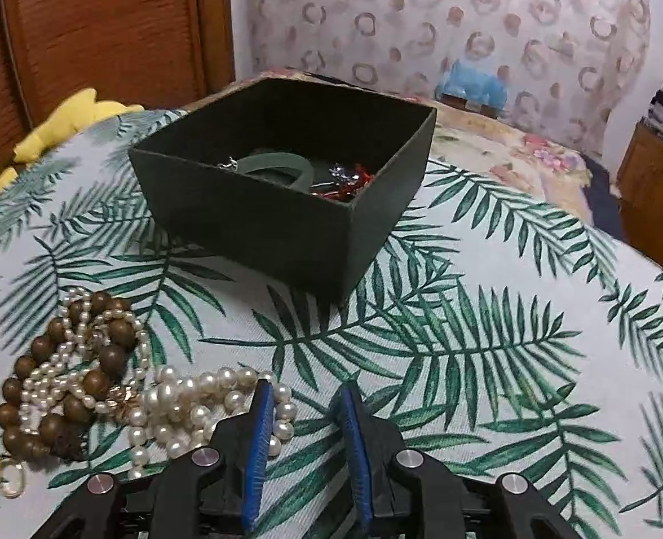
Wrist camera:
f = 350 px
From the look of it, the black open box at column 286, row 207 is 12.8 centimetres from the camera.
Along the camera's viewing axis, the yellow plush toy at column 66, row 123 is 49.1 centimetres out.
Comparing how far the spot at pixel column 336, row 240 and the spot at pixel column 496, row 89 are from the camera, the farther is the spot at pixel column 496, row 89.
Given the spot at pixel column 205, row 304 and the spot at pixel column 19, row 254, the farther one from the lens is the spot at pixel column 19, row 254.
From the viewpoint of this photo, the spot at pixel column 315, row 401 is 12.6 centimetres away.
The spot at pixel column 230, row 442 appears at a camera distance of 8.0 centimetres.
The camera depth at the spot at pixel column 162, row 384 is 11.5 centimetres.
As the crow flies, the black open box at column 286, row 207 to the yellow plush toy at column 66, row 123 is 67.4 centimetres.
